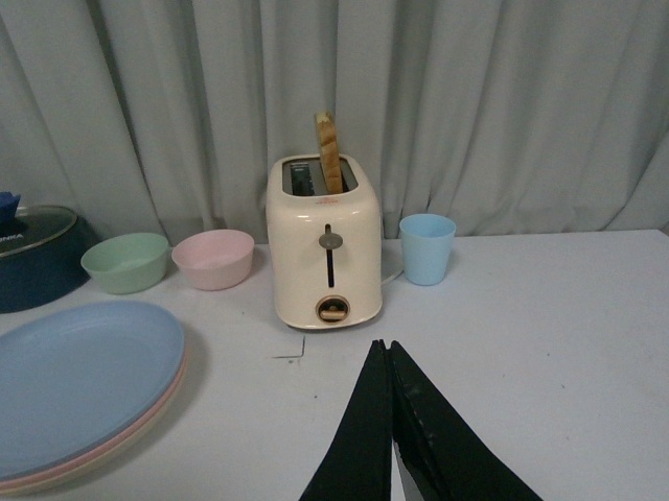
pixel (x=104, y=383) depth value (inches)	17.2
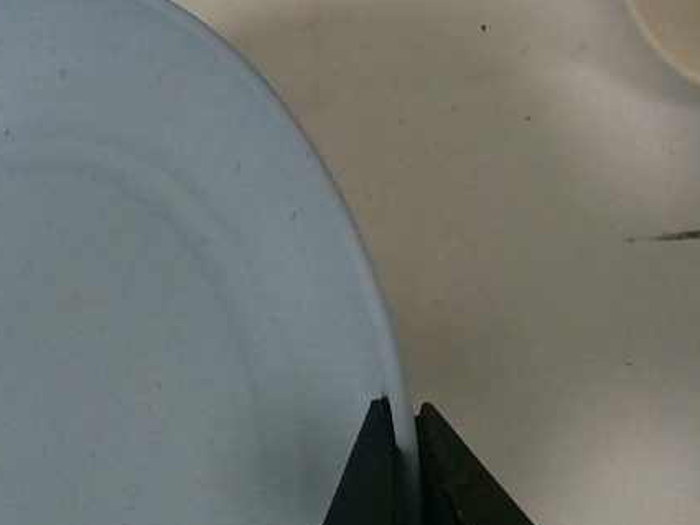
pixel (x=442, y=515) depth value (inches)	3.1
